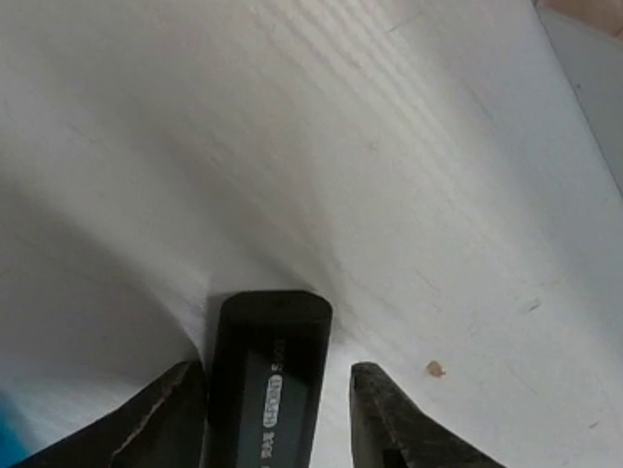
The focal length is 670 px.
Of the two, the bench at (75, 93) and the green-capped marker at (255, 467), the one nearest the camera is the bench.
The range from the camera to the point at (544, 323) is 7 in.
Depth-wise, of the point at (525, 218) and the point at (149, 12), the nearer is the point at (149, 12).
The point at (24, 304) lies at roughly 5 in from the camera.
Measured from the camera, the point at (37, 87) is 4 in away.
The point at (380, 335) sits 6 in from the camera.
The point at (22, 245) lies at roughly 5 in from the camera.
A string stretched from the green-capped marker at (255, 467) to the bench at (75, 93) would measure 3 in.
